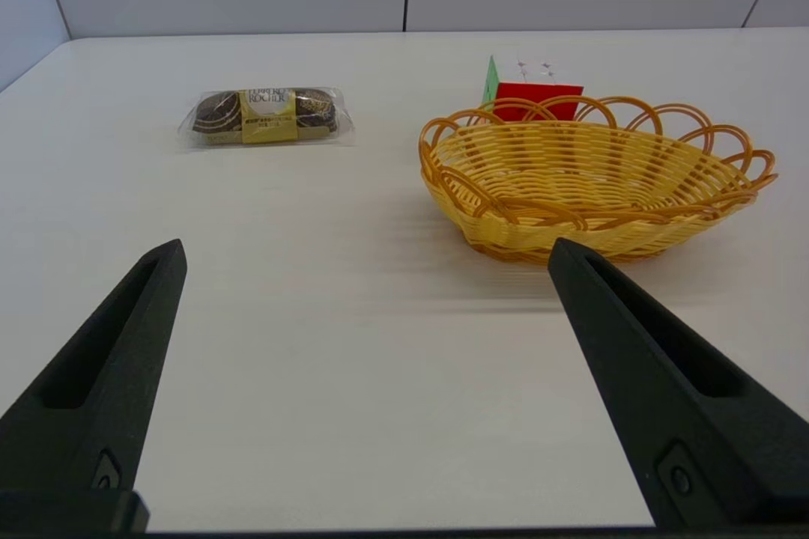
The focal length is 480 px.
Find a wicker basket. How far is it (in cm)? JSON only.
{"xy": [538, 180], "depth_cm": 30.0}
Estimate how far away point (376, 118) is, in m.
0.41
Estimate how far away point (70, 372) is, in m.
0.08
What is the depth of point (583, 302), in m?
0.11
